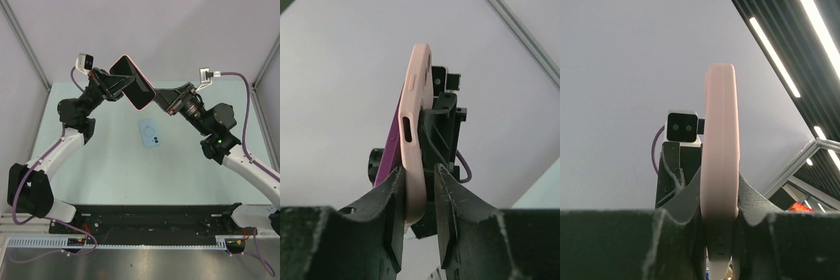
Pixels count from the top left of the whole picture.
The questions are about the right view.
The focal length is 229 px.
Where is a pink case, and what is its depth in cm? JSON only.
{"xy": [720, 146], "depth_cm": 7.7}
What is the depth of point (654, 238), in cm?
3.7
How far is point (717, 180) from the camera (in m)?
0.072
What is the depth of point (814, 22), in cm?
202.5
